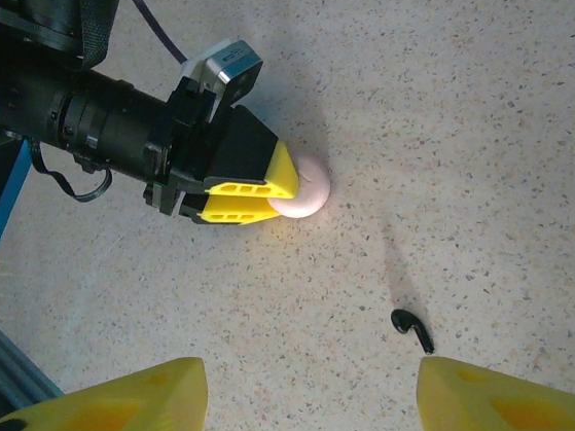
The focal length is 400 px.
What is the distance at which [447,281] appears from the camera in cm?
24.0

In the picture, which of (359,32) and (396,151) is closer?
(396,151)

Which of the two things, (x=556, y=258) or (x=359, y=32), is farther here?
(x=359, y=32)

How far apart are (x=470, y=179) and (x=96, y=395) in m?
0.24

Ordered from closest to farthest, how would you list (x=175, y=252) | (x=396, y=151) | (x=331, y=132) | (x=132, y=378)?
(x=132, y=378) < (x=396, y=151) < (x=331, y=132) < (x=175, y=252)

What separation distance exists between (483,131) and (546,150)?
39 mm

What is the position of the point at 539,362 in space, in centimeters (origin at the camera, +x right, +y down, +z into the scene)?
(13.3, 7.8, 20.3)

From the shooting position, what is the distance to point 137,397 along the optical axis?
0.07 metres

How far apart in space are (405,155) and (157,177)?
0.546ft

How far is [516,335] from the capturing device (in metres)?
0.21

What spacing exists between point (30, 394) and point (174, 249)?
250mm

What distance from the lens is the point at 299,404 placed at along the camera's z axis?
0.27 m

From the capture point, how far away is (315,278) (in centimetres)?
29.2

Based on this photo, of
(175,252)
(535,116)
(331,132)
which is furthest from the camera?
(175,252)

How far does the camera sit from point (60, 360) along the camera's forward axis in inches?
17.06

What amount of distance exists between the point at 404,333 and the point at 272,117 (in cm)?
21.7

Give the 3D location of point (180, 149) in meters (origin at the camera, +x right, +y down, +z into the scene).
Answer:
(-0.065, -0.040, 0.251)

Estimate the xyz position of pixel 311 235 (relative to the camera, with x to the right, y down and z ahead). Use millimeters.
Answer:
(18, 15, 304)

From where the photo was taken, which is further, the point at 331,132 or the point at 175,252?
the point at 175,252

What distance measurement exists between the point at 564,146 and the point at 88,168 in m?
0.29

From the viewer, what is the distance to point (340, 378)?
0.26 meters

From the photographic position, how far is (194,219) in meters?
0.31

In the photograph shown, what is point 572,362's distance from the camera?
0.642ft
